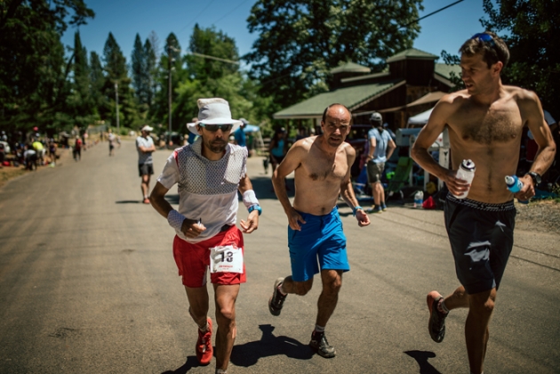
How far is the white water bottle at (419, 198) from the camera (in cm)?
1110.2
